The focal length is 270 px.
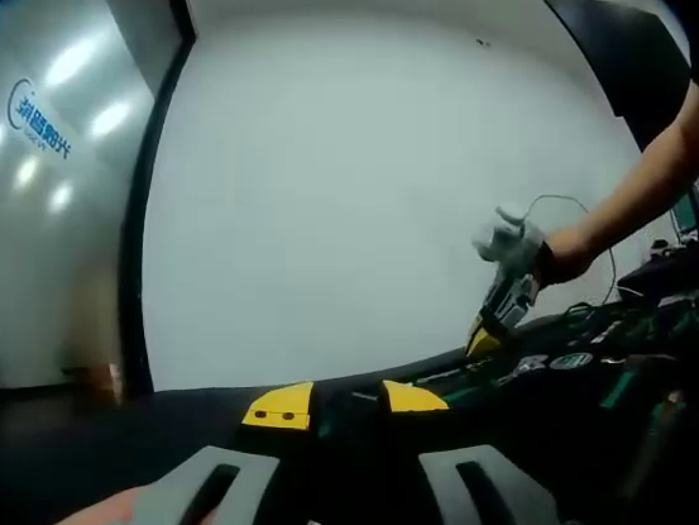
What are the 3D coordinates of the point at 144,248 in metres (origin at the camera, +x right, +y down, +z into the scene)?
(-0.583, -0.042, 0.600)

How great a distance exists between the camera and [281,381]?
23.04 inches

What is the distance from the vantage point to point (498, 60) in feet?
3.514

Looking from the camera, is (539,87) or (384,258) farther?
(539,87)

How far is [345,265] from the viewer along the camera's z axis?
0.672 m

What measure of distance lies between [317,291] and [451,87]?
1002 mm

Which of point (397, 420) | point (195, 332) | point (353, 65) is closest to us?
point (397, 420)

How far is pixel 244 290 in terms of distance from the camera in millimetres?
622

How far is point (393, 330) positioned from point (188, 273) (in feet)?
1.802

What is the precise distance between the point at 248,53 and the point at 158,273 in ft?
3.147

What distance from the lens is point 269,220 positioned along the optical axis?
0.670m

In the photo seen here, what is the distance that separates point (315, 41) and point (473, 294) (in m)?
1.200

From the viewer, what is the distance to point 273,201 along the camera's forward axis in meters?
0.684

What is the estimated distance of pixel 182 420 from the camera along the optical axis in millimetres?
307

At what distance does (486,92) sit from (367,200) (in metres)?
0.882

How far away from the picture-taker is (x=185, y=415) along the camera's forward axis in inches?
13.11

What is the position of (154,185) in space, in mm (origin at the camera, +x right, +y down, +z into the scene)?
(-603, -243, 646)

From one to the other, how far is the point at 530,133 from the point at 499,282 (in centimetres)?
108.6

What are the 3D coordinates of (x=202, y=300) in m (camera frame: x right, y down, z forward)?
(-0.370, 0.095, 0.600)

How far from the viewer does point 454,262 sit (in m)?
0.716

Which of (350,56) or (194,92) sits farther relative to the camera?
(350,56)

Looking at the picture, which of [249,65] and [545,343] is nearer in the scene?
[545,343]

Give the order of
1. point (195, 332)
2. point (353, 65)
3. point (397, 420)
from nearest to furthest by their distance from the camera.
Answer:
point (397, 420) → point (195, 332) → point (353, 65)
